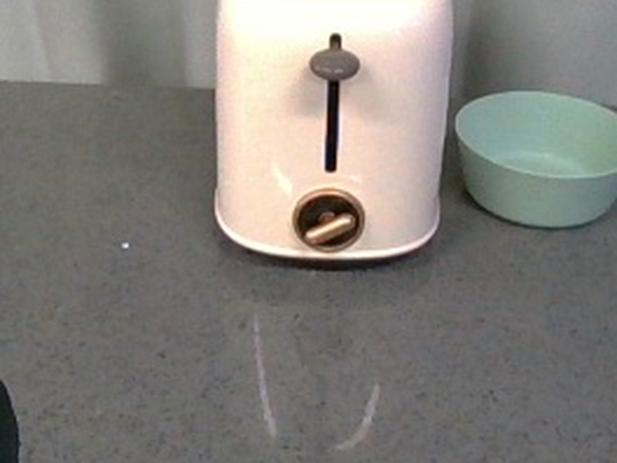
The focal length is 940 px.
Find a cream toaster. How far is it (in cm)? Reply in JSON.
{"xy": [335, 57], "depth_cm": 44.8}
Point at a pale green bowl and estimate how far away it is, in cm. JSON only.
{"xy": [527, 185], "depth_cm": 56.8}
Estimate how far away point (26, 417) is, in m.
0.443
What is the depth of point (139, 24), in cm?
76.3
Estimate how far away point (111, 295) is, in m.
0.527
